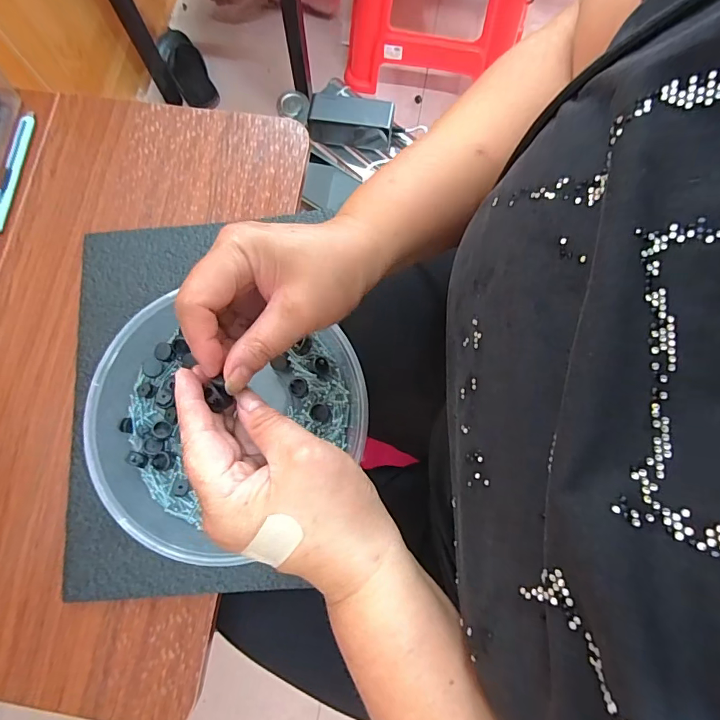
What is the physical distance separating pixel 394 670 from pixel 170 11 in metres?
1.779

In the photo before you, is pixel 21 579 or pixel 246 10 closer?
pixel 21 579

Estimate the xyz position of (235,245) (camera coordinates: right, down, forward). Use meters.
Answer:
(-0.064, -0.059, 0.222)

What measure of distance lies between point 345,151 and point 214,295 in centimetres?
60.3

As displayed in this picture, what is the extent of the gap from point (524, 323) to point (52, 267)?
0.491 metres

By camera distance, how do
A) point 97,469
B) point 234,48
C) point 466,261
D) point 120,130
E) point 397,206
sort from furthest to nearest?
point 234,48
point 120,130
point 97,469
point 397,206
point 466,261

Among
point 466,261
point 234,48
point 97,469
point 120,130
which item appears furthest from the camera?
point 234,48

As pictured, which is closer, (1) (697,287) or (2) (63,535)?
(1) (697,287)

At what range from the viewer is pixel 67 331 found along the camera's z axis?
43.8 centimetres

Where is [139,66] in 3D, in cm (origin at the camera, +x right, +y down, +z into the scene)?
(-59.2, -79.0, 116.4)

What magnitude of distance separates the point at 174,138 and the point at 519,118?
0.381 m

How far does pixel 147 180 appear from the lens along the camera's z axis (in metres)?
0.468

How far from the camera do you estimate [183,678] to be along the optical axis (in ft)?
1.155

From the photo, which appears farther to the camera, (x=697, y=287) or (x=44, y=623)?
(x=44, y=623)

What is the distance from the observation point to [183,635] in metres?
0.362

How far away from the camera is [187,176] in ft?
1.498

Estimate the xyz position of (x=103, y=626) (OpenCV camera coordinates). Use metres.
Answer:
(-0.223, 0.231, 0.372)

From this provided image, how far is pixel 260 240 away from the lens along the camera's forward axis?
223 millimetres

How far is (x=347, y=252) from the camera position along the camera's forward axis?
0.776 feet

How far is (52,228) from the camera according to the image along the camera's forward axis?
1.527 ft

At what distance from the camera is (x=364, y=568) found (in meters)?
0.198

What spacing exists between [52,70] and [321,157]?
714mm

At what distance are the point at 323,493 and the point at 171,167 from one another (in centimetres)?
42.1
